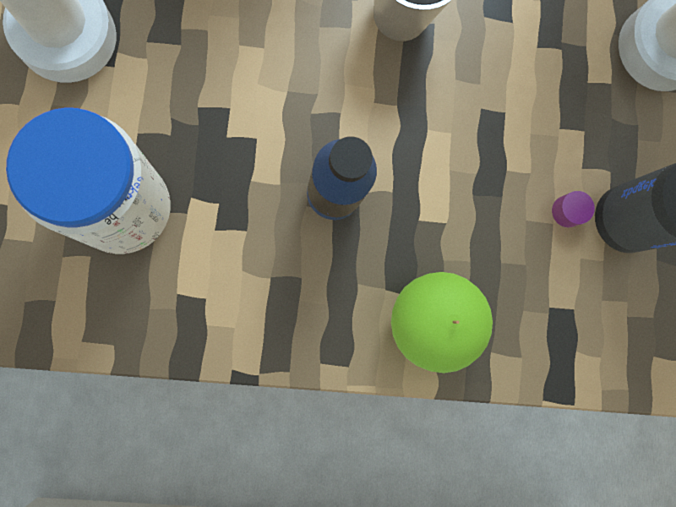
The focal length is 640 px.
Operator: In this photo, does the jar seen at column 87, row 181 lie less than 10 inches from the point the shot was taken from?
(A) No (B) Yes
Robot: A
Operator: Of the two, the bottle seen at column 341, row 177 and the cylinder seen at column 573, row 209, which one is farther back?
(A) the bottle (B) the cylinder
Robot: B
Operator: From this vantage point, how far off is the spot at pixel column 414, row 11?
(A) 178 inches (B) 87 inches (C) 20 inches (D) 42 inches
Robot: C
